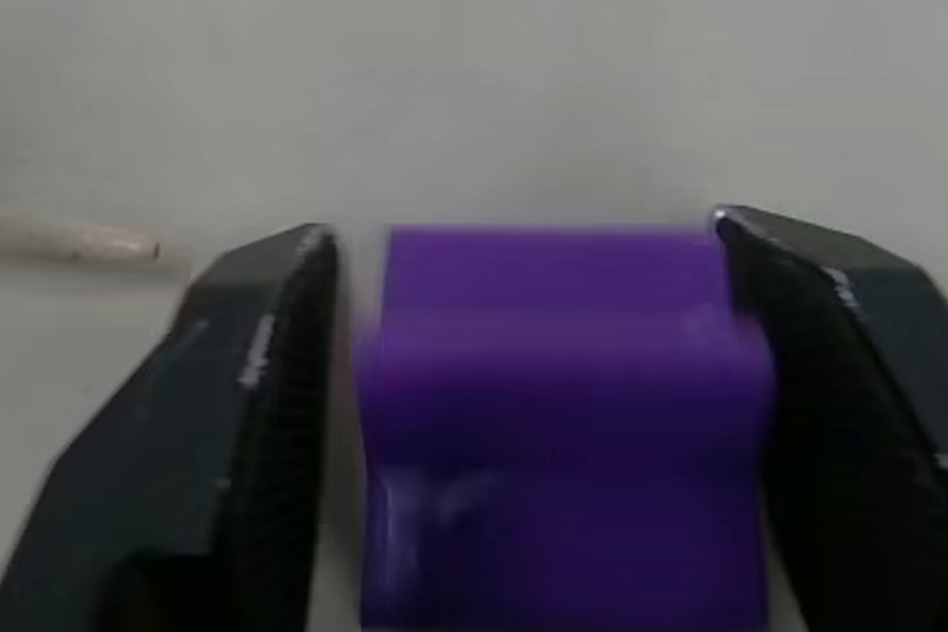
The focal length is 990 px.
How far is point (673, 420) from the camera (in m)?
0.076
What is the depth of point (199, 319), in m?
0.074
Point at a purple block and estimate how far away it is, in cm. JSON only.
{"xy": [560, 427], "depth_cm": 7.6}
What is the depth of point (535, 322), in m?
0.078
